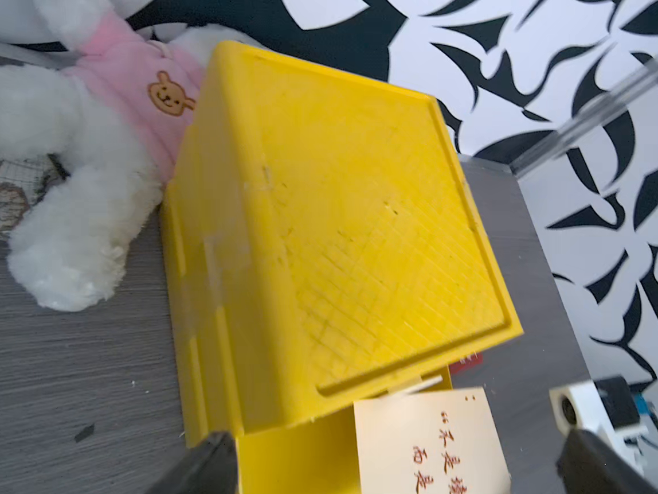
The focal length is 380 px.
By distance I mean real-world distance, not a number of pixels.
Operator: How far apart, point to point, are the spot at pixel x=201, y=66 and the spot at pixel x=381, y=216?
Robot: 24.7 cm
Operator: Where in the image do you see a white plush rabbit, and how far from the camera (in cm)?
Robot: x=11, y=143, 31.7 cm
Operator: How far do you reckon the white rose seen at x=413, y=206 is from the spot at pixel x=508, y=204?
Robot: I'd need a view that shows the white rose, and this one doesn't.
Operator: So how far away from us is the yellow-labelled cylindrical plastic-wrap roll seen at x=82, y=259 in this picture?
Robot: This photo doesn't show any yellow-labelled cylindrical plastic-wrap roll.
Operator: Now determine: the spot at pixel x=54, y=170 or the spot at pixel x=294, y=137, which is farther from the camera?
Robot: the spot at pixel x=54, y=170
